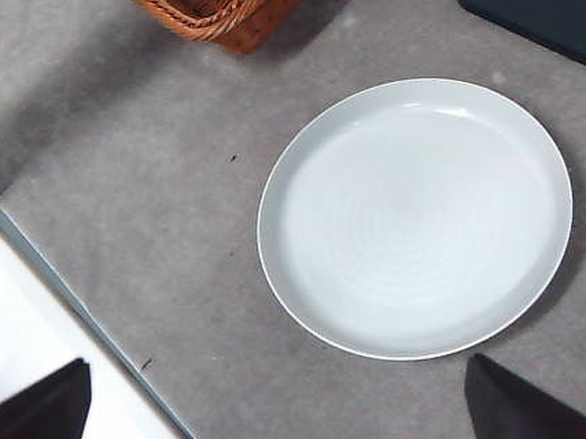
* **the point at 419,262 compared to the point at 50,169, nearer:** point at 419,262
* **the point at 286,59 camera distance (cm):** 47.8
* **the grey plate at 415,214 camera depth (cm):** 38.3
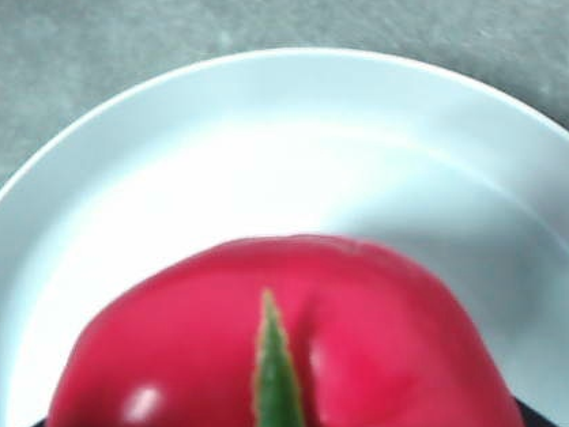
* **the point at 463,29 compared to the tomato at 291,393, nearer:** tomato at 291,393
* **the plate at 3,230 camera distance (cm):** 15.5
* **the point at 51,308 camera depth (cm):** 16.1
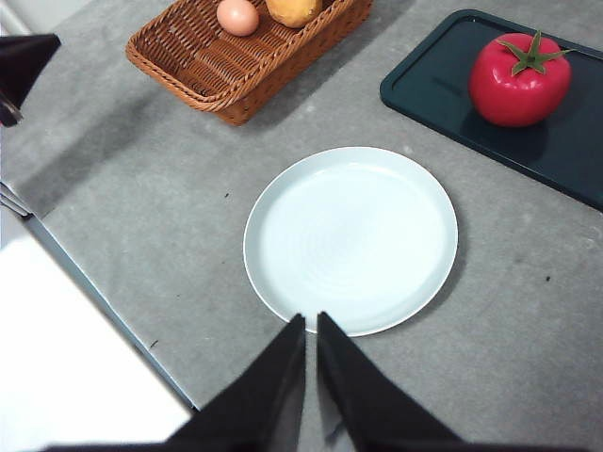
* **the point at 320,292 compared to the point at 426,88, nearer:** point at 320,292
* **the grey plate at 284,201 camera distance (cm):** 41.2
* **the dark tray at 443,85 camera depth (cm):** 44.5
